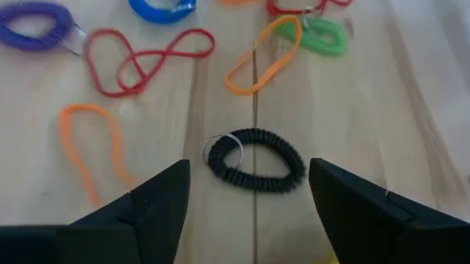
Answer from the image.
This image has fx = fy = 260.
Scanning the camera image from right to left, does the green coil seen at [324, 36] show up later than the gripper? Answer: No
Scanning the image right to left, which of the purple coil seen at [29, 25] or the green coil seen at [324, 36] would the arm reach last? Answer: The purple coil
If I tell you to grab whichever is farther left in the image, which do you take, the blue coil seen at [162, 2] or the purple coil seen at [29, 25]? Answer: The purple coil
